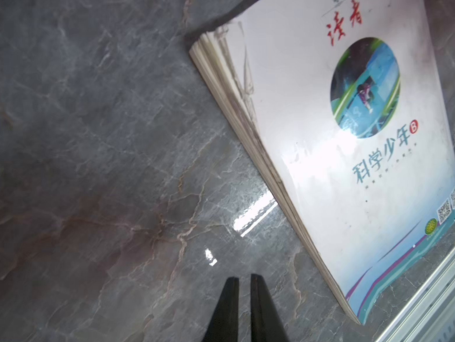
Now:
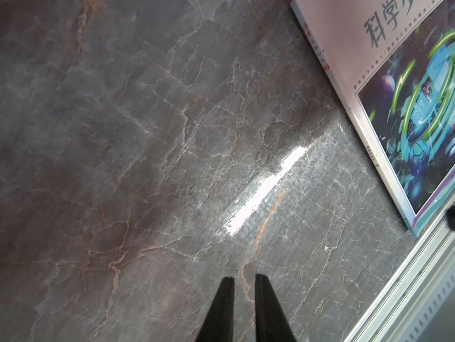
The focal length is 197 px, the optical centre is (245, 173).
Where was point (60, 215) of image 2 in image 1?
[143, 180]
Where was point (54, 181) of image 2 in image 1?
[143, 146]
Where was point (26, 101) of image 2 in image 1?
[131, 63]
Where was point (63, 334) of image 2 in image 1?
[127, 301]
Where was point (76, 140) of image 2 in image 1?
[168, 108]
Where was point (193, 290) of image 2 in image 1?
[248, 272]
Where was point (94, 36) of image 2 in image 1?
[199, 9]
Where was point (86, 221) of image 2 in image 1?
[165, 189]
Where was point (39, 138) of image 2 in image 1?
[137, 101]
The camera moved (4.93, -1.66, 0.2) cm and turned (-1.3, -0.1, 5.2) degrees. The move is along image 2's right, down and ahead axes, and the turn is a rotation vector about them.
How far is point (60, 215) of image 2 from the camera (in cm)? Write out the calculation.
In image 1: (143, 180)
Lens distortion: small
Without the rotation = (143, 180) rotated by (1.3, 0.1, -5.2) degrees = (144, 185)
Parallax in x = 144 - 60 = 84 px
Pixels from centre = 144 - 245 = -101 px
Depth = (focal length * move right - pixels from centre * move ahead) / parallax = (197 * 4.93 - (-101) * 0.2) / 84 = (971.21 - (-20.2)) / 84 = 991.41 / 84 = 11.8 cm
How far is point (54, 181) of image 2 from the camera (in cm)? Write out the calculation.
In image 1: (143, 146)
Lens distortion: small
Without the rotation = (143, 146) rotated by (1.3, 0.1, -5.2) degrees = (141, 151)
Parallax in x = 141 - 54 = 87 px
Pixels from centre = 141 - 245 = -104 px
Depth = (focal length * move right - pixels from centre * move ahead) / parallax = (197 * 4.93 - (-104) * 0.2) / 87 = (971.21 - (-20.8)) / 87 = 992.01 / 87 = 11.4 cm
